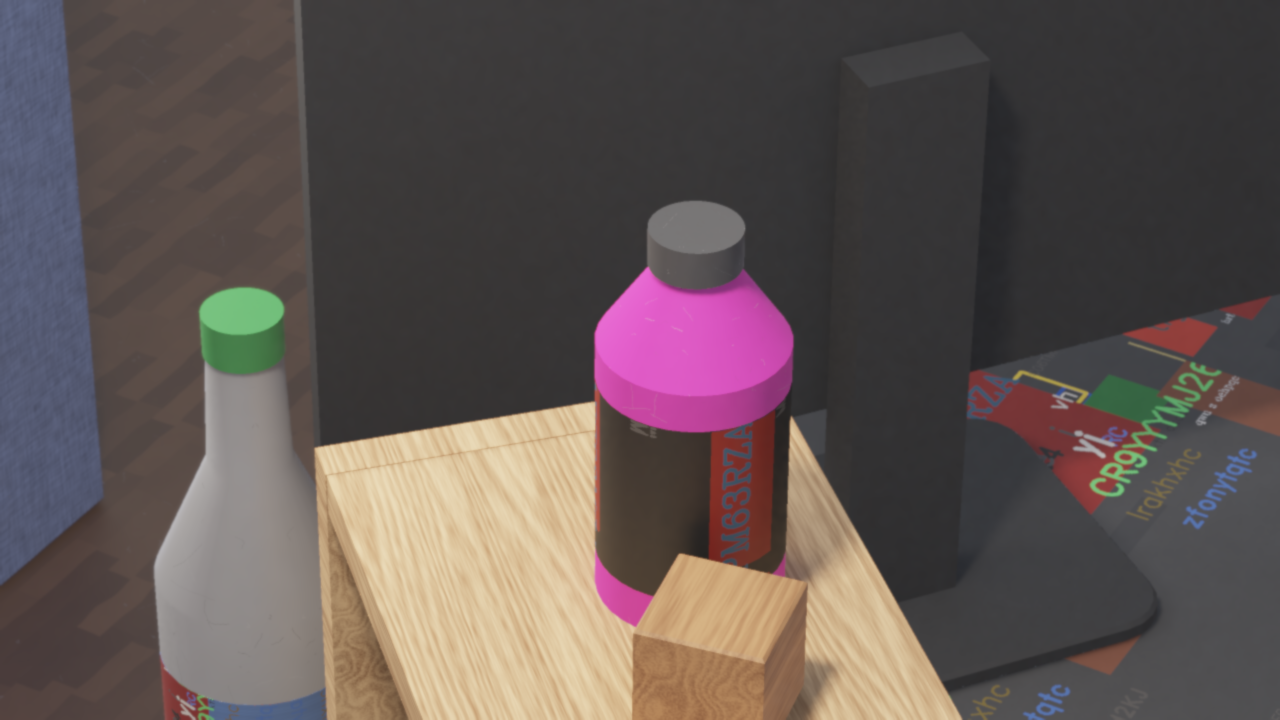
> How much distance separates the camera from the block @ (720, 645), in m? No need to be exact. Just the number.
1.2
> How far is pixel (307, 402) beyond pixel (588, 374) as seen from the camera, in m? No need to be exact. Just the number.
1.7
> Which is nearer to us in this shot, pixel (1218, 191) or the bottle @ (690, 413)?
bottle @ (690, 413)
> How far from the bottle @ (690, 413) is the monitor @ (862, 230), in m? No need to be exact. Just the number.
0.4
> the depth at pixel (444, 367), in m? No need to be exact. Just the number.
1.7
> Using depth, how far is the block @ (720, 645) from pixel (234, 347), in m? No need to be exact. Just the number.
0.3
